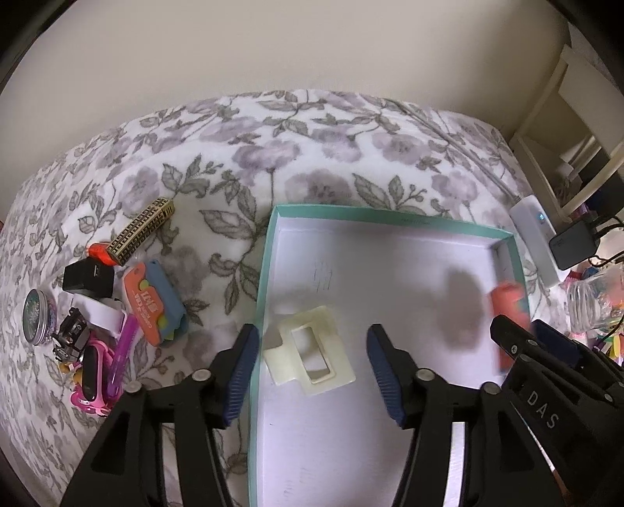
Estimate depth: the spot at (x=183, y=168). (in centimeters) Depth: 22.6 cm.
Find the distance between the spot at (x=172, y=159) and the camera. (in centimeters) About 23.0 cm.
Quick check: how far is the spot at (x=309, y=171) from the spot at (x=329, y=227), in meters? Roughly 0.072 m.
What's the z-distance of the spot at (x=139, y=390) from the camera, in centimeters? It's 6.0 cm away.
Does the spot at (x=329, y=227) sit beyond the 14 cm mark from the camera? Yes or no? yes
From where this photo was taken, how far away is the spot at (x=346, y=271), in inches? I'd estimate 7.4 in.
